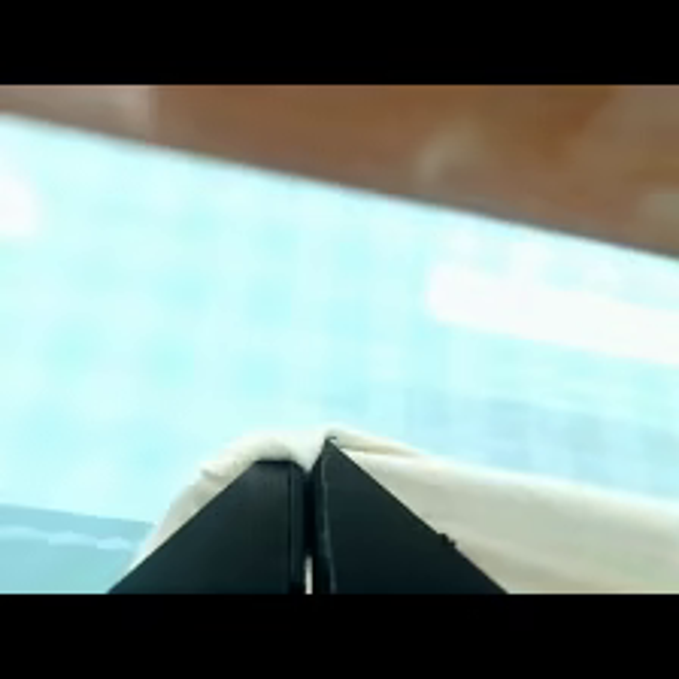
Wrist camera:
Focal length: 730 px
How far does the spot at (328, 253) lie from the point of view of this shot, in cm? 67.7
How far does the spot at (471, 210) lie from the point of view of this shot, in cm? 74.1
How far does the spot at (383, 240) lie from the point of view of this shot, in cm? 69.7
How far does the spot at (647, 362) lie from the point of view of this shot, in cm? 70.7
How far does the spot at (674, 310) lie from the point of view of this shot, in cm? 73.8
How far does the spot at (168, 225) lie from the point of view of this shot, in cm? 65.1
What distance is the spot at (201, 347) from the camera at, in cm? 60.6
